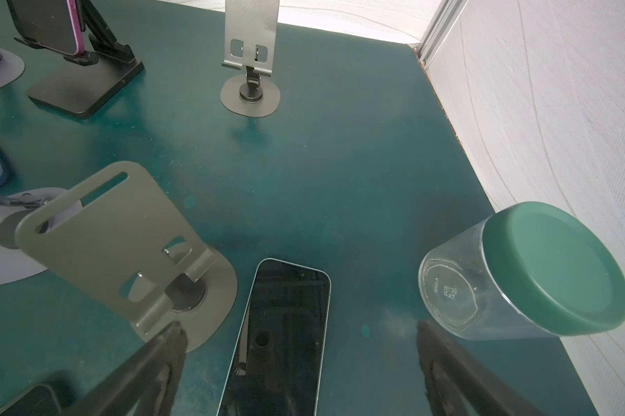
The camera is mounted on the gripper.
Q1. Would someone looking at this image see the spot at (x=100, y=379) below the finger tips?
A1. Yes.

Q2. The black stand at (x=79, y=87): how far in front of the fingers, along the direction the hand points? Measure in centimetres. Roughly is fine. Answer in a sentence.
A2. To be level with the black stand at (x=79, y=87), the gripper must still advance 25 centimetres.

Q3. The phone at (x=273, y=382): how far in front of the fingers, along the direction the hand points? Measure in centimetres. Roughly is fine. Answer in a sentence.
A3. To be level with the phone at (x=273, y=382), the gripper must still advance 4 centimetres.

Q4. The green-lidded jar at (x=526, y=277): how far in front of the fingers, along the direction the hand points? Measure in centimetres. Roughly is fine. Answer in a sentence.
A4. To be level with the green-lidded jar at (x=526, y=277), the gripper must still advance 5 centimetres.

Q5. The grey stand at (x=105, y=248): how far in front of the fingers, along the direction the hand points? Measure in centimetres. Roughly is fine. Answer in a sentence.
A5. To be level with the grey stand at (x=105, y=248), the gripper must still advance 4 centimetres.

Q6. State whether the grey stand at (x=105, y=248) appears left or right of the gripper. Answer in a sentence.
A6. To bring the tool in line with the grey stand at (x=105, y=248), nudge it left.

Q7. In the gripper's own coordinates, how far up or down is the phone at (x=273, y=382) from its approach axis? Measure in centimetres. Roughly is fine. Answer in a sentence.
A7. The gripper's vertical error to the phone at (x=273, y=382), expressed in its own frame, is 11 centimetres down.

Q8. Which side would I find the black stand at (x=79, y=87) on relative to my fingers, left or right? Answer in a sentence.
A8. Compared with the jaws, the black stand at (x=79, y=87) is off to the left.

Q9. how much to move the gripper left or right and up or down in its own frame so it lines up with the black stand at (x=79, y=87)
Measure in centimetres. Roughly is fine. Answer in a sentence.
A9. The sideways and vertical offset from the gripper's axis to the black stand at (x=79, y=87) is 26 centimetres to the left and 7 centimetres up.

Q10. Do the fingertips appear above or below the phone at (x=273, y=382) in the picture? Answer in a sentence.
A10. In the picture, the fingertips are above the phone at (x=273, y=382).

